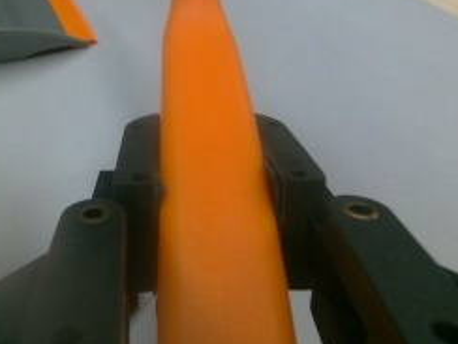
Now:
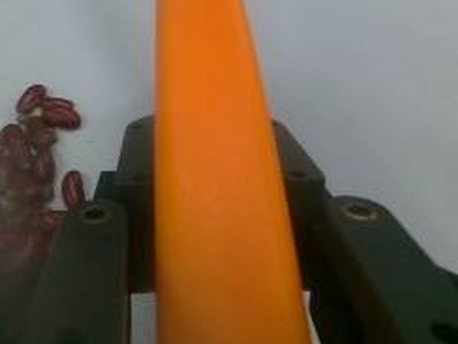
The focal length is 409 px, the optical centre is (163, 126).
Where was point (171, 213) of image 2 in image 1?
moved
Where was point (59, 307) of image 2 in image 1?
on the gripper
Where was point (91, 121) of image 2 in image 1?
hidden
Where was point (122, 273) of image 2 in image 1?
on the gripper
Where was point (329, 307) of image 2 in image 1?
on the gripper
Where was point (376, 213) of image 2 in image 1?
on the gripper
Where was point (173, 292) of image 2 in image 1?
on the gripper
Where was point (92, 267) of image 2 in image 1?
on the gripper
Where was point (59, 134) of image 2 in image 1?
out of view
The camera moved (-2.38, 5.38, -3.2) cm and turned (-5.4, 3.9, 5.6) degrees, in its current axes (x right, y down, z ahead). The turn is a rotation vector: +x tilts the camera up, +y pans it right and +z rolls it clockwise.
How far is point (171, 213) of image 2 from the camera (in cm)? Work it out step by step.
Same point in image 1: it moved, so can't triangulate
Depth ≈ 7.4 cm
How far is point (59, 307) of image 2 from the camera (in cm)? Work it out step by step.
Same point in image 1: it moves with the camera, so can't triangulate
Depth ≈ 5.2 cm
